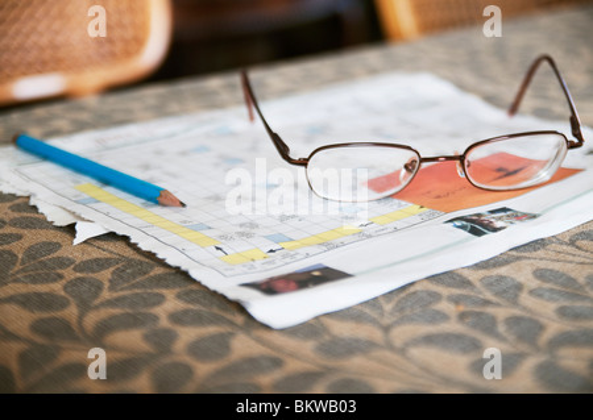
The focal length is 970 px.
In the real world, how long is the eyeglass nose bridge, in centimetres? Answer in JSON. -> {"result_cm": 1.9}
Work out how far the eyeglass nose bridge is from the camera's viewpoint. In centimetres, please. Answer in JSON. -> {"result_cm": 43.6}
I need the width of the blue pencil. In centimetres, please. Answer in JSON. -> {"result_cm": 0.7}
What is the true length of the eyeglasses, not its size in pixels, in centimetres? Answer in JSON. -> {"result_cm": 13.3}
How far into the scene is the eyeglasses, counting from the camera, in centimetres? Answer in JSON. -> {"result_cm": 43.6}
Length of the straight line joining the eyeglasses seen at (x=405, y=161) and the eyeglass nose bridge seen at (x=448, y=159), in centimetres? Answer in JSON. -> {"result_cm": 1.9}
